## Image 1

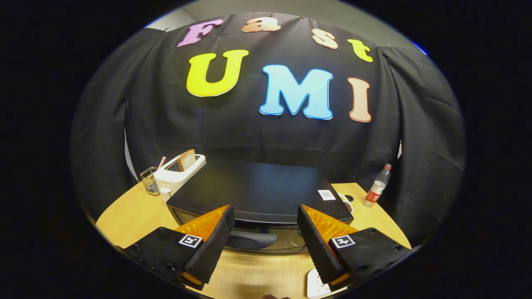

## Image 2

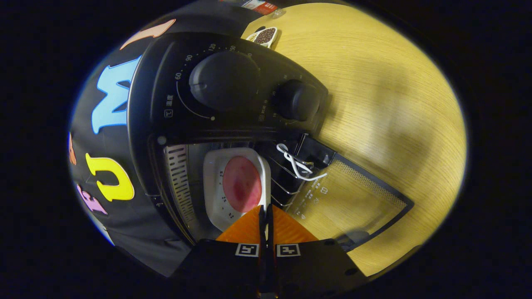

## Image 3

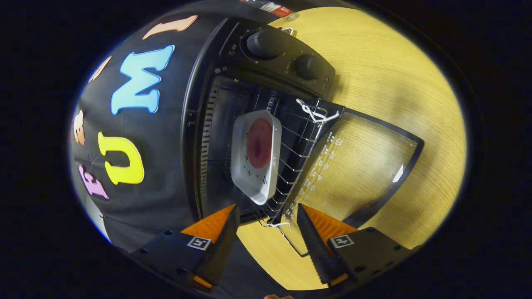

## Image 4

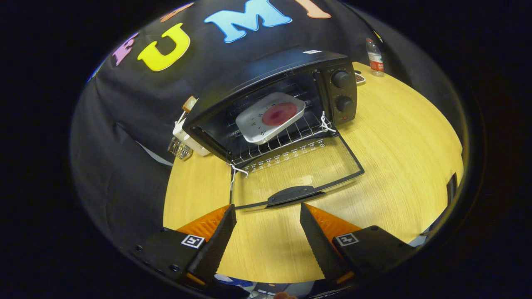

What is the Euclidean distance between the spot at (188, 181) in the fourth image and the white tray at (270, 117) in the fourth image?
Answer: 41.7 centimetres
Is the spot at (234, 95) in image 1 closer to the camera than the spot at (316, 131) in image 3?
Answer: no
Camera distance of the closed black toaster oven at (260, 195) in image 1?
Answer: 22.8 centimetres
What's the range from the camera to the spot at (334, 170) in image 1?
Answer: 66.2 centimetres
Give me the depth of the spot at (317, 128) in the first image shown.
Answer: 59.4 centimetres
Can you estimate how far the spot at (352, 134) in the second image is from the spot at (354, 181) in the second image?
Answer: 6.5 centimetres
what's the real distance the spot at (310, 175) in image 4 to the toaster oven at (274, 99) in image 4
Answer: 24.2 centimetres
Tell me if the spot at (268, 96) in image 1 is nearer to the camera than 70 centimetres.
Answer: yes
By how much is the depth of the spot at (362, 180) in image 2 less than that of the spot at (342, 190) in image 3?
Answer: 4.5 centimetres
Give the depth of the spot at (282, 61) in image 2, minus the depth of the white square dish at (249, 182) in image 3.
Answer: -14.9 centimetres
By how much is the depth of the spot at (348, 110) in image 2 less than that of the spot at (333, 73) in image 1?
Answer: 38.6 centimetres
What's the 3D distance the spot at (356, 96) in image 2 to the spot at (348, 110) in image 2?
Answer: 2.6 centimetres
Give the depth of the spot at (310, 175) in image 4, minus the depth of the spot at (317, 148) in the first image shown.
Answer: -36.6 centimetres
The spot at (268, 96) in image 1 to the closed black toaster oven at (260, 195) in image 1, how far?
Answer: 48.2 centimetres
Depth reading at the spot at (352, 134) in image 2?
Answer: 13.8 centimetres
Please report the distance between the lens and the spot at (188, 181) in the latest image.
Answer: 43.8 centimetres
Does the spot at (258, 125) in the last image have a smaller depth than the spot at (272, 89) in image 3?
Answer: no
